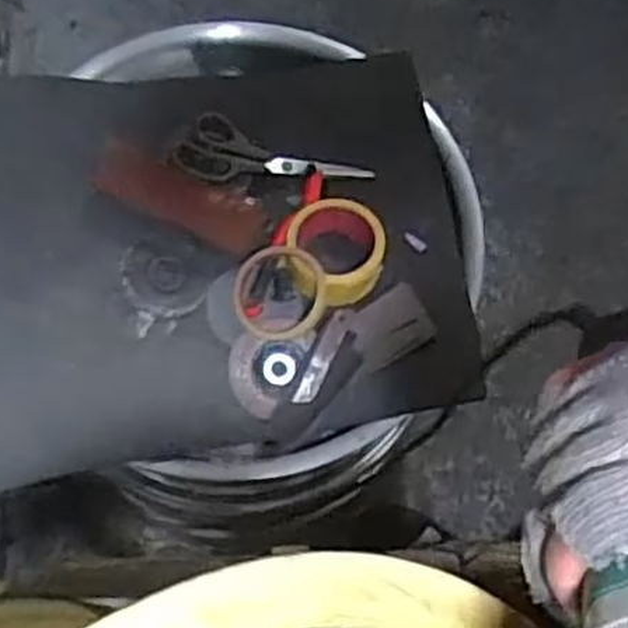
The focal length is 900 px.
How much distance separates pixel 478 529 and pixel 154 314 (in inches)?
22.07

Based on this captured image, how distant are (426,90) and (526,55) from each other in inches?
6.28

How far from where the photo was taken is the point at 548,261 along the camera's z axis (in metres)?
1.25

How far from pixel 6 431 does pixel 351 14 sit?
0.88 metres

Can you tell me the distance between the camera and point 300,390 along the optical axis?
805 mm

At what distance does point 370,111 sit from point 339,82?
0.05 meters

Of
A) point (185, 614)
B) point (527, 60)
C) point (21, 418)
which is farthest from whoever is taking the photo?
point (527, 60)

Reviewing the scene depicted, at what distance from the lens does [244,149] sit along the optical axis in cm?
85.5

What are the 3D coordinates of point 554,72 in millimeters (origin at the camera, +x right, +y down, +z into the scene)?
(350, -354, 1319)

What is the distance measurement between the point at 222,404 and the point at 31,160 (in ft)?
1.02

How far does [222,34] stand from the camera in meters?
0.91

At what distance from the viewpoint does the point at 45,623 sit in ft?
1.41

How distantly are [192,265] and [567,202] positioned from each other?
0.66 metres

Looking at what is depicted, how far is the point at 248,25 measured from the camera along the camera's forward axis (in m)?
0.91

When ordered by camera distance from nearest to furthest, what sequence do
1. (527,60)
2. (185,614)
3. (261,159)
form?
(185,614) → (261,159) → (527,60)

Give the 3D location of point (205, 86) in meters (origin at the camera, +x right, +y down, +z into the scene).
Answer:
(-0.106, -0.222, 0.867)

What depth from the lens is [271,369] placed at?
0.81m

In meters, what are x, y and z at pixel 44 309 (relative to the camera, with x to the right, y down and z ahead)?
(-0.244, -0.005, 0.802)

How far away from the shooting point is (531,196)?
129.1 centimetres

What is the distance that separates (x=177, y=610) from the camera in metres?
0.25

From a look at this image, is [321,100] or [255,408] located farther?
[321,100]

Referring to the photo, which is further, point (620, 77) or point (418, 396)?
point (620, 77)

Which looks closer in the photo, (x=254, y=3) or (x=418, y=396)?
(x=418, y=396)
